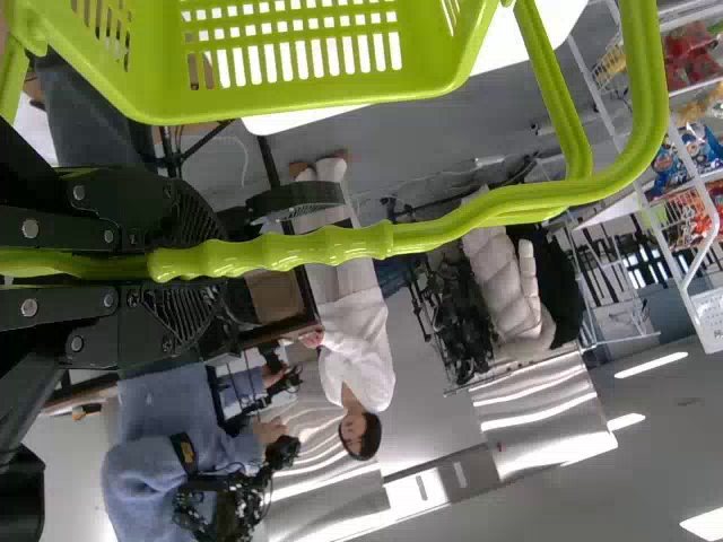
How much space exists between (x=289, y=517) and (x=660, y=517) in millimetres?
2980

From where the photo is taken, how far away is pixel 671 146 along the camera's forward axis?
4.657 ft

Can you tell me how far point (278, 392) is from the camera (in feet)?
4.160

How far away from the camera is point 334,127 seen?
2242mm

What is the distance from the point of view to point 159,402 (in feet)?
3.374

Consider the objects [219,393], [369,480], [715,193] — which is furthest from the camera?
[369,480]

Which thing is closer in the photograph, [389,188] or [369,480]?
[389,188]

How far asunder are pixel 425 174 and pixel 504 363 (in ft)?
5.322

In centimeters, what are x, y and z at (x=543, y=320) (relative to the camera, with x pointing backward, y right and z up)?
(-323.7, 134.1, -39.1)

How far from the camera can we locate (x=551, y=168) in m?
3.676

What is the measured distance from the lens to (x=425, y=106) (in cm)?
232.1

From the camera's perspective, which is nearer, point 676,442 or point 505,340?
point 505,340

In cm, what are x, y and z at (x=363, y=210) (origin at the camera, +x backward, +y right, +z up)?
(-345.9, 2.0, 43.7)

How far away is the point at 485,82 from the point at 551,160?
1501mm

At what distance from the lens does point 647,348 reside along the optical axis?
8.153 m

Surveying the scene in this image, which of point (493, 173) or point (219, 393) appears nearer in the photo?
point (219, 393)

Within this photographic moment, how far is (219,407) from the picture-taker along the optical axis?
1133 millimetres

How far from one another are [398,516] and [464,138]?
2985 millimetres

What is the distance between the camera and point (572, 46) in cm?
164.9

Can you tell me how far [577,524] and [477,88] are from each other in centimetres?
295.5

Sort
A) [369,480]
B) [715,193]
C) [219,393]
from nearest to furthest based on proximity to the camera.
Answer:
[219,393] → [715,193] → [369,480]

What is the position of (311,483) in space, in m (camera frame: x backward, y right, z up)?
(-4.159, -0.465, -2.048)

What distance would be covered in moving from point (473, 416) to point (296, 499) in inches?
73.76
